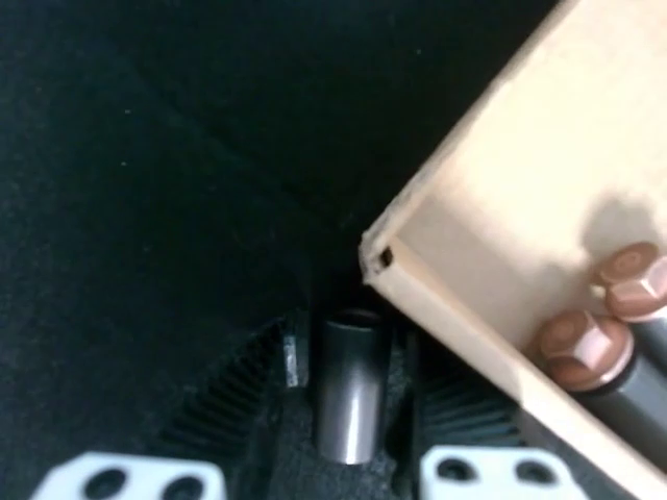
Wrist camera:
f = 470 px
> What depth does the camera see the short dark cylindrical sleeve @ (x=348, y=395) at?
11 centimetres from the camera.
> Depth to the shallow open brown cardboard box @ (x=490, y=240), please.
12 centimetres from the camera.
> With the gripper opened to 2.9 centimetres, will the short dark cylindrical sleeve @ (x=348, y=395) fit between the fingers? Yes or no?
Yes
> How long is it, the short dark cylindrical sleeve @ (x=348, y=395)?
My estimate is 4 centimetres.
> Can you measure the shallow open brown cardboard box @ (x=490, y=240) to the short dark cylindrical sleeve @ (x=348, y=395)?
Approximately 5 centimetres.
